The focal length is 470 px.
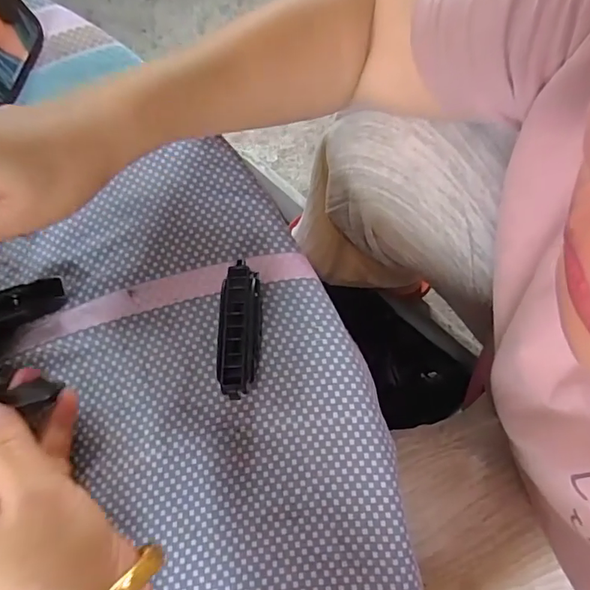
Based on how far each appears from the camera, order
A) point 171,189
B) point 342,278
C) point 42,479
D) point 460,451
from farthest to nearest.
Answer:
point 342,278
point 460,451
point 171,189
point 42,479

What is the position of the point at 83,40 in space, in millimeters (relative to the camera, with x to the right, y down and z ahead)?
(-156, -185, 372)

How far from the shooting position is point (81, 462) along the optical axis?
0.272 metres

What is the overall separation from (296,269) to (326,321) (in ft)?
0.127

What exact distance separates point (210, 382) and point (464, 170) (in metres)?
0.239

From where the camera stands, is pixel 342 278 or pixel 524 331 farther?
pixel 342 278

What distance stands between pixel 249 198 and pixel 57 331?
0.481 feet

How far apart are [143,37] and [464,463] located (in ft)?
4.978

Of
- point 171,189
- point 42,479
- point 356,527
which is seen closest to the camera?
point 42,479

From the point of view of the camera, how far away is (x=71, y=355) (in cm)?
29.2

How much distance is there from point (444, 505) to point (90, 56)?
0.406m

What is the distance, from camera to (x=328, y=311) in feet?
0.945

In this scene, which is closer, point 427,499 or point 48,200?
point 48,200

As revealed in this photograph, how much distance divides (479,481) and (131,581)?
0.831ft

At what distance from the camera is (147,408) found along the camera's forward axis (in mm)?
279

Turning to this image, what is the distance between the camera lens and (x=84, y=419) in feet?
0.921

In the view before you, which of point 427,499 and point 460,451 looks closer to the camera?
point 427,499

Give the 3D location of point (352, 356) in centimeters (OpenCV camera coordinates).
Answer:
(3.4, 3.8, 27.8)

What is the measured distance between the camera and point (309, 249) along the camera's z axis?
1.938 feet

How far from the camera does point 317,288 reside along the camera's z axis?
293mm

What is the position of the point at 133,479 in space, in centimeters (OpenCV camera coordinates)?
(-9.3, 10.8, 26.5)

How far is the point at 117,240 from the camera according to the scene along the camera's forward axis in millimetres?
314

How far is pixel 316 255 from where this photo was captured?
1.984 feet
